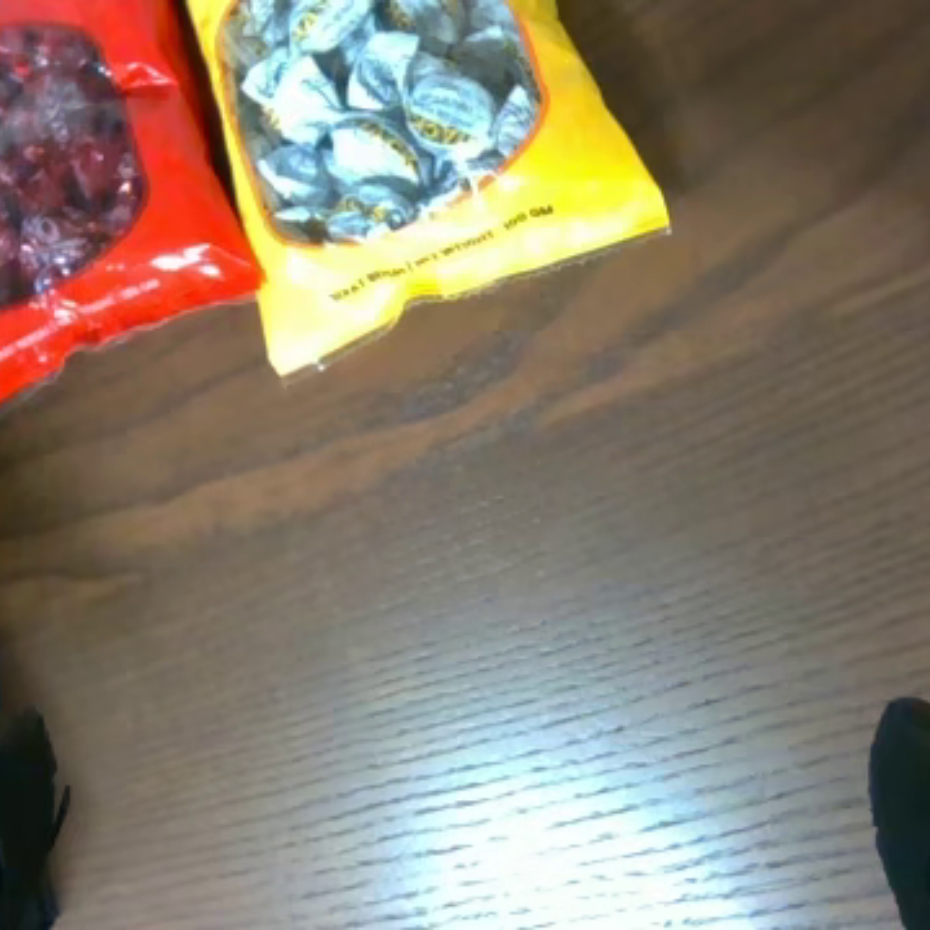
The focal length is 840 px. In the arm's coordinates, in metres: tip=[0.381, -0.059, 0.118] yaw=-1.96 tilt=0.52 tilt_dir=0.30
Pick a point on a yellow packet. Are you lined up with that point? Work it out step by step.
Yellow packet: pixel (443, 171)
Spot straight below the gripper: (622, 580)
Error right in the picture ≈ -0.040 m
Error up in the picture ≈ 0.100 m
Picture right, in the arm's axes = (cos(yaw), sin(yaw)) = (cos(-1.96), sin(-1.96)) = (-0.379, -0.925)
Picture up, in the arm's axes = (-sin(yaw), cos(yaw)) = (0.925, -0.379)
Move = error right * picture right + error up * picture up = -0.040 * (-0.379, -0.925) + 0.100 * (0.925, -0.379) = (0.108, -0.001) m
Goal = tip + move = (0.381, -0.059) + (0.108, -0.001) = (0.489, -0.060) m
Length of the move = sqrt(0.108^2 + (-0.001)^2) = 0.108 m
Lined up (within 0.02 m)? 0.108 >= 0.02, so no
